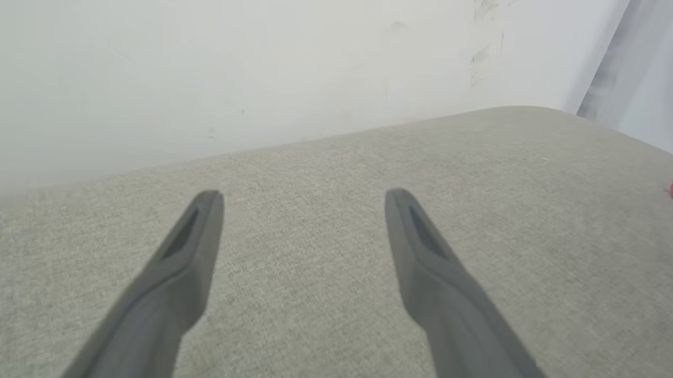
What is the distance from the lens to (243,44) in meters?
0.446

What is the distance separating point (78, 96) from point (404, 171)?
311 millimetres

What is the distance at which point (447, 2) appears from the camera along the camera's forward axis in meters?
0.590

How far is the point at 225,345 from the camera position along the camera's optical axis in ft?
0.559

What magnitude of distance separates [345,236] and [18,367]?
16.2 cm

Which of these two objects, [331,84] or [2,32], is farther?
[331,84]

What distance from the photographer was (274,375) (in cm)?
16.3

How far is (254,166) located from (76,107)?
20.7 centimetres

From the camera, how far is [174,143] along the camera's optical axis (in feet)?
1.498

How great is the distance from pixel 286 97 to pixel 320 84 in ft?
0.169

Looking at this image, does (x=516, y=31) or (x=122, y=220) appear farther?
(x=516, y=31)

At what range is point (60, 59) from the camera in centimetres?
35.2

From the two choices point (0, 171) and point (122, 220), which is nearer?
point (122, 220)

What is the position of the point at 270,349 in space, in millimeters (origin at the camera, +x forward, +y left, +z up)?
(172, 27, -66)

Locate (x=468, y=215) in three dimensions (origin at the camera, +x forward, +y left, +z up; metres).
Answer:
(0.282, -0.088, -0.017)

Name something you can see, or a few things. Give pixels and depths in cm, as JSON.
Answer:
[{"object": "white wall", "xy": [120, 10], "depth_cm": 36.0}]

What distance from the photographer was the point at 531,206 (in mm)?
306

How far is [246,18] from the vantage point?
0.433 m
